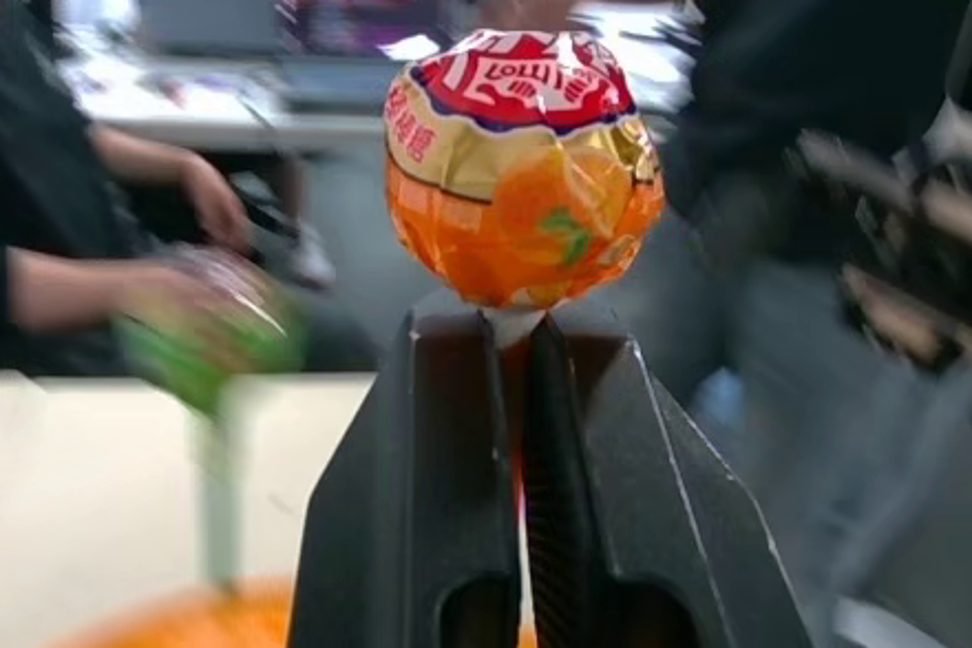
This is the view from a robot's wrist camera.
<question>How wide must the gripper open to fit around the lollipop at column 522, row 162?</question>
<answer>Best guess: 26 mm.</answer>
